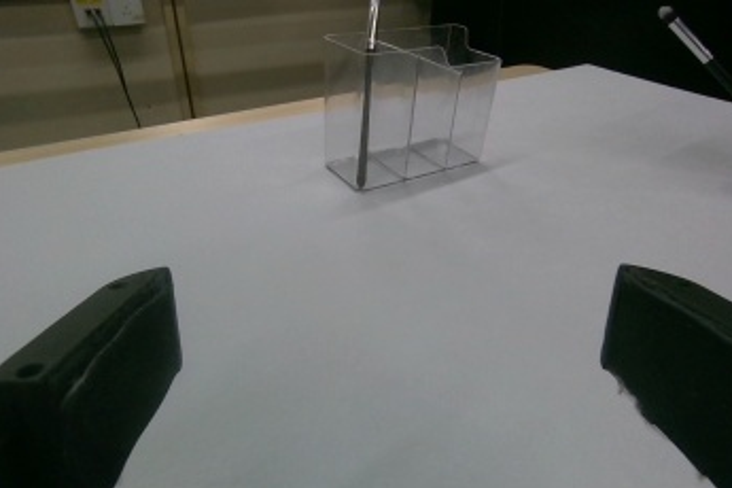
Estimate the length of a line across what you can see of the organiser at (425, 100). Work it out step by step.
Physical span ≈ 13.3 cm
Edge pixels: (325, 107), (491, 107)
Span in the image = 491 − 325 = 166 px
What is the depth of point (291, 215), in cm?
32.4
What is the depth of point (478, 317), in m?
0.245
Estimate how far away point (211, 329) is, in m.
0.234
